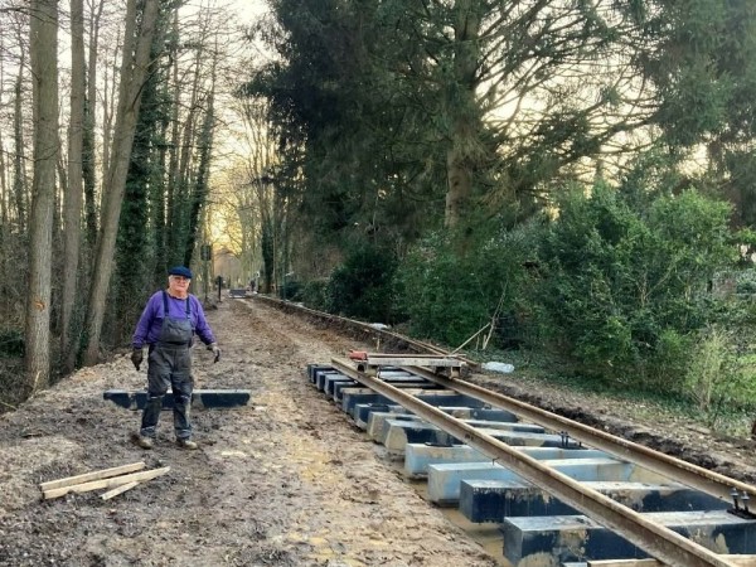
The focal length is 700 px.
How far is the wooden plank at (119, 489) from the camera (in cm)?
562.9
